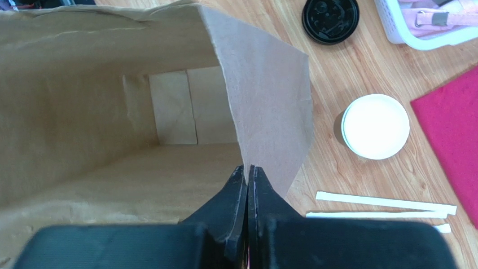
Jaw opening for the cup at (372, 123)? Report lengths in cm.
9.0

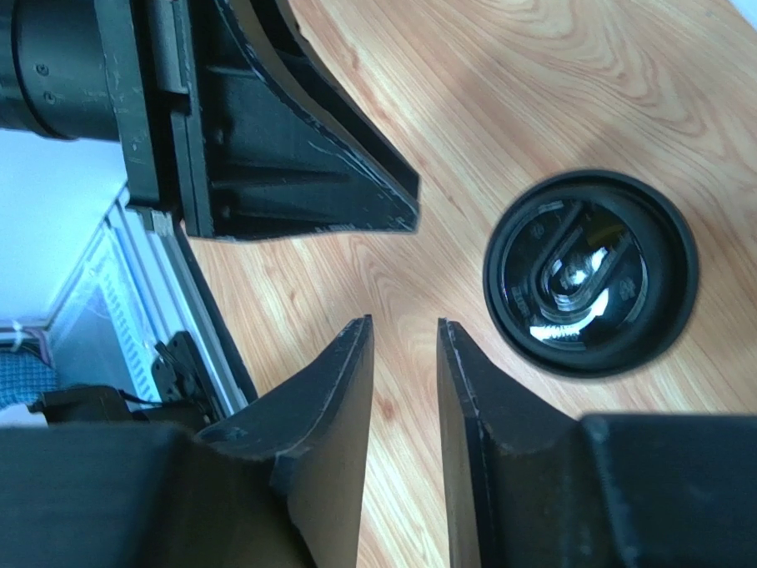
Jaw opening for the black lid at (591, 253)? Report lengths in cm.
8.3

